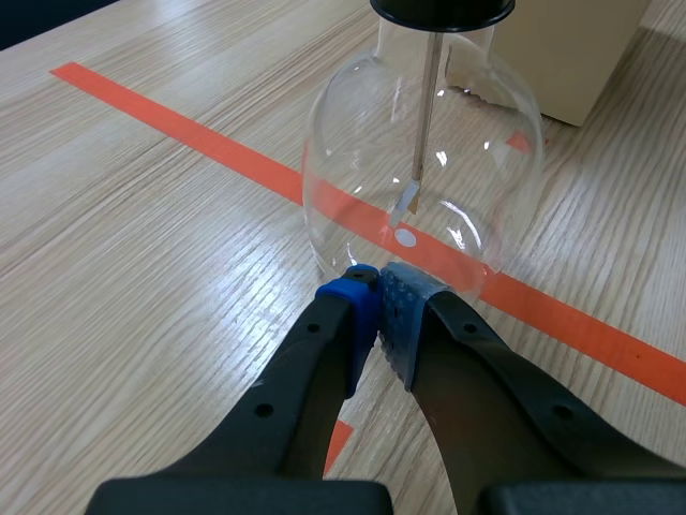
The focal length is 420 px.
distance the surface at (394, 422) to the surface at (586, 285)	113 millimeters
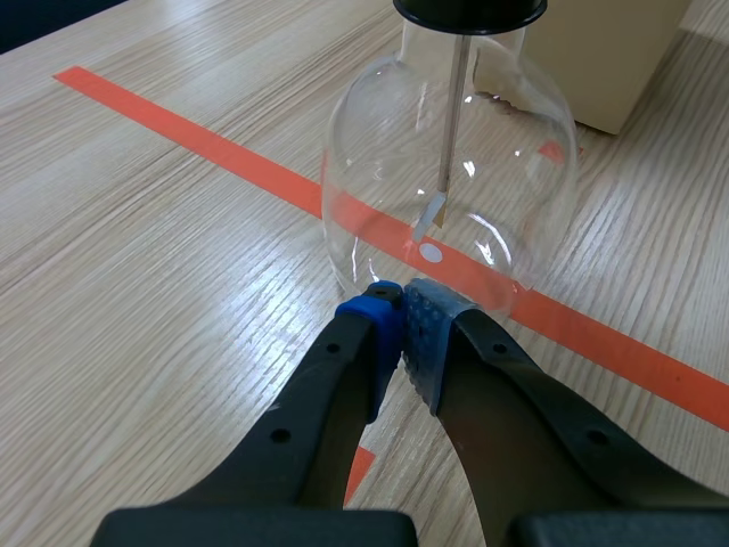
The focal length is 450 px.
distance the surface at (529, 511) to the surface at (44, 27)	497 millimeters
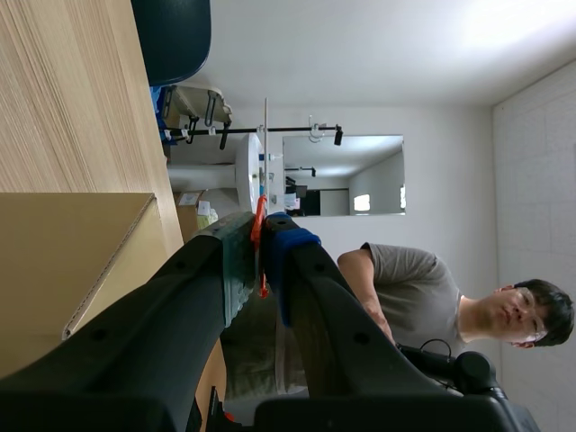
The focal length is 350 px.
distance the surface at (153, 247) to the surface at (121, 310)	132 millimeters
